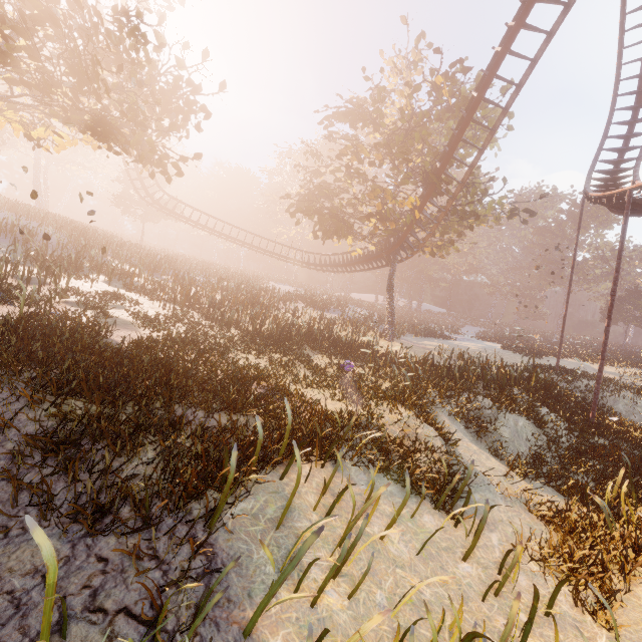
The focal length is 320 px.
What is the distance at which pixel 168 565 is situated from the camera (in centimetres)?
317

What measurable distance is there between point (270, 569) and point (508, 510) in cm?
626

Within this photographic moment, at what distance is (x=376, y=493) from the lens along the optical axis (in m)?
4.43

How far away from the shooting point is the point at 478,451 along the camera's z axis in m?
9.35

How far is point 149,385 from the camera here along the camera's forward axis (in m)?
6.67

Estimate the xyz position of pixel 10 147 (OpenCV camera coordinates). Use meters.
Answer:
(-45.06, -25.12, 46.59)

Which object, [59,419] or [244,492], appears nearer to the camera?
[244,492]

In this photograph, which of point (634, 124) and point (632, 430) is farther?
point (634, 124)

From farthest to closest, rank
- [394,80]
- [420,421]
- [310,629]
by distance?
[394,80], [420,421], [310,629]

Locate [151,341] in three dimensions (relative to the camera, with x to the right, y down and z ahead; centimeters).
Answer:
(-471, 57, 895)

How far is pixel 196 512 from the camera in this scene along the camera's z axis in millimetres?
3928

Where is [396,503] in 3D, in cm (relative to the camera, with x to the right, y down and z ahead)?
(145, 348, 613)

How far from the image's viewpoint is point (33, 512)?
338 centimetres

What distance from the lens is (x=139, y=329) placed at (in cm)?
1115

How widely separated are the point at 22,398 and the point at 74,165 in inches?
2696

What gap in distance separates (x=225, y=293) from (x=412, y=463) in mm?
16212

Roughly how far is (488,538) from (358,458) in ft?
9.19

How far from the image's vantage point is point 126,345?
30.3 ft

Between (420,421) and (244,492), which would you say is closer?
(244,492)

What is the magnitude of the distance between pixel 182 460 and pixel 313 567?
2.18 meters

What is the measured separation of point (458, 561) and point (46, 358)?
864 cm

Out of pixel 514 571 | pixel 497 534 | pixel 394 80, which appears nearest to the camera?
pixel 514 571

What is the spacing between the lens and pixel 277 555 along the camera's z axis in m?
3.79
